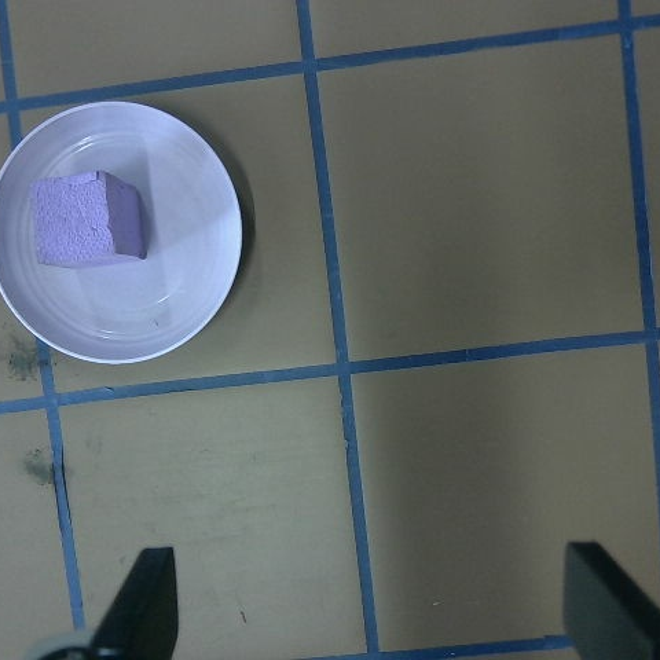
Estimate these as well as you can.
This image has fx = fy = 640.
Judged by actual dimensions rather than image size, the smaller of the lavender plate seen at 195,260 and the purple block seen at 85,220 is the purple block.
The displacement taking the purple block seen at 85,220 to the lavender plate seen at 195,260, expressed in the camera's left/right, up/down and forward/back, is 6.6 centimetres to the right, 2.2 centimetres down and 5.8 centimetres forward.
